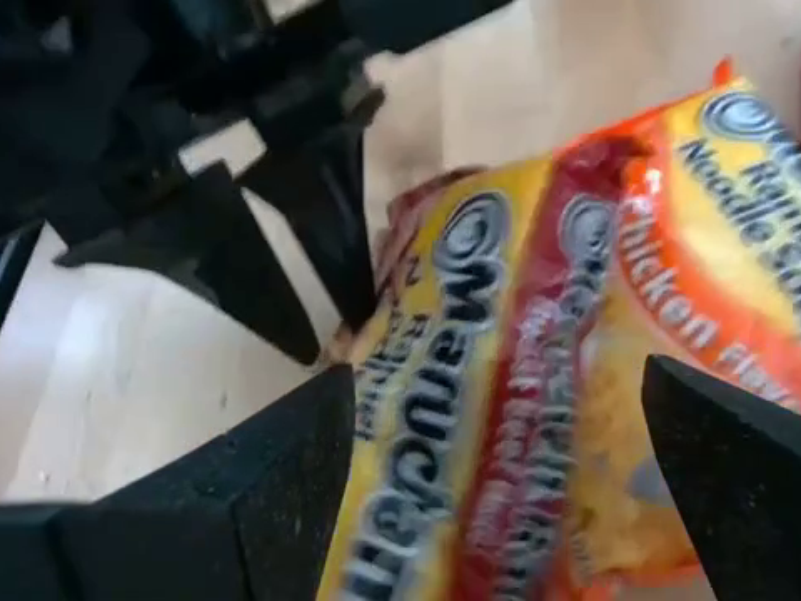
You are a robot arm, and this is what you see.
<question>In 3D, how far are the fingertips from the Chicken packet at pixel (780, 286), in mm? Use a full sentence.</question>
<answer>The straight-line distance between the gripper tips and the Chicken packet at pixel (780, 286) is 74 mm.</answer>
